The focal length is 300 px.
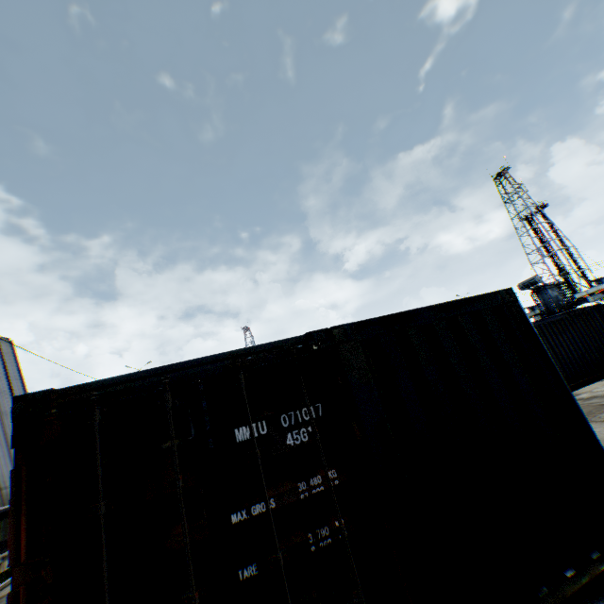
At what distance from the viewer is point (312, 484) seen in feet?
8.37

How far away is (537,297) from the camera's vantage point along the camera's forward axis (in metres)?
27.1

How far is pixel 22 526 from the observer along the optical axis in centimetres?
200

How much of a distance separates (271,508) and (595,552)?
3.13 m

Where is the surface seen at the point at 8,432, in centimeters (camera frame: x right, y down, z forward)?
(-1475, 656, 1515)

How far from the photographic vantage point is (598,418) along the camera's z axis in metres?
7.78

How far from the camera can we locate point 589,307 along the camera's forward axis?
1418 centimetres

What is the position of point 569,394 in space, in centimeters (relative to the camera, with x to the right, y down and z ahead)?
(307, 106, 346)

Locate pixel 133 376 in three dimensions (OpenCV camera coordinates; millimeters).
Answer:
(-1432, 630, 2566)

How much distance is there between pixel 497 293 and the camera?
3.84 m

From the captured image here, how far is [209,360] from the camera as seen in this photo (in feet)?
9.06

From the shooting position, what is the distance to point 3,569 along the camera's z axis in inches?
438

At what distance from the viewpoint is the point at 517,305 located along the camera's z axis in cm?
382

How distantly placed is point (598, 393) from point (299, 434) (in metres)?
13.0

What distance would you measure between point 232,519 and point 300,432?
82 centimetres

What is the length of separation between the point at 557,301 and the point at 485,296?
100 ft
